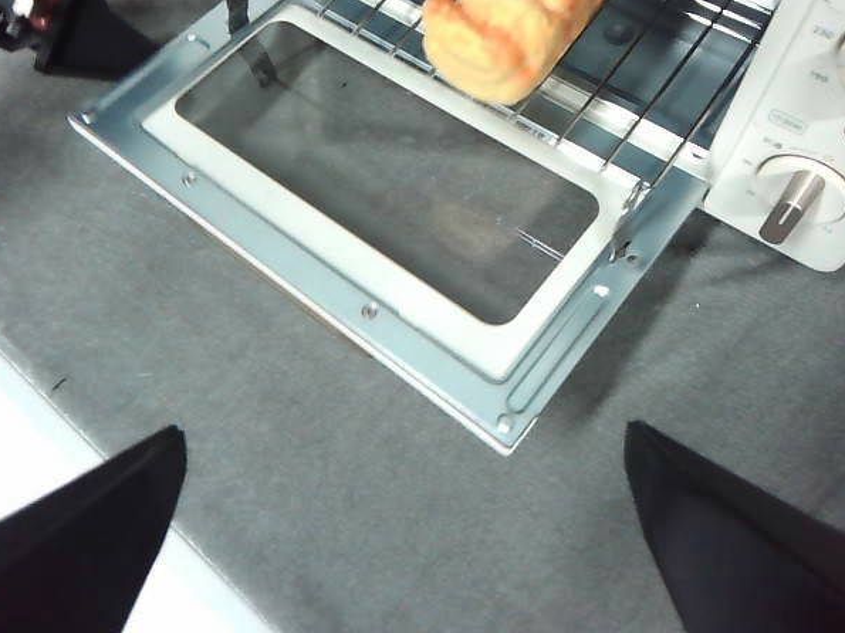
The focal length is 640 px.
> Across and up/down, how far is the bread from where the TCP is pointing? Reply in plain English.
The in-plane displacement between the gripper axis and the bread amounts to 3.6 cm right and 7.4 cm up.
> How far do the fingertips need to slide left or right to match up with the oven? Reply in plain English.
Laterally, the oven lies away from the gripper tips by 3.5 cm right.
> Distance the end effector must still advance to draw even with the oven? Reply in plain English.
The fingertips would draw even with the oven after a forward move of 24.3 cm.
